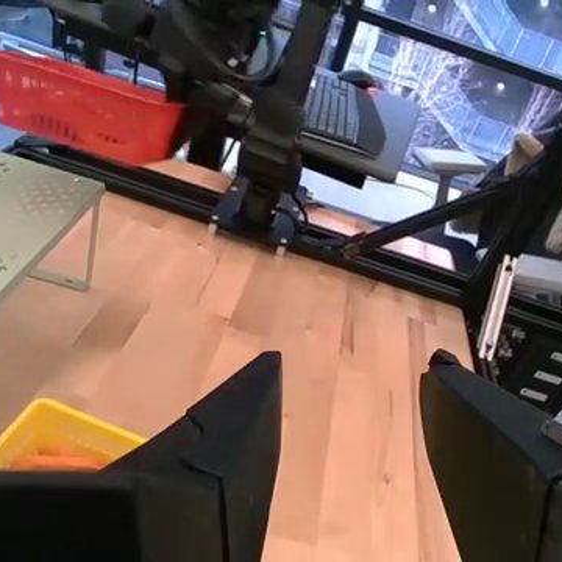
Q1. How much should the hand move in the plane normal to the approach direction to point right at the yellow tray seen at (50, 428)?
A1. 21.0 centimeters to the left / 18.9 centimeters down

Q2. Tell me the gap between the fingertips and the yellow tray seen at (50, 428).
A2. 37.1 centimeters

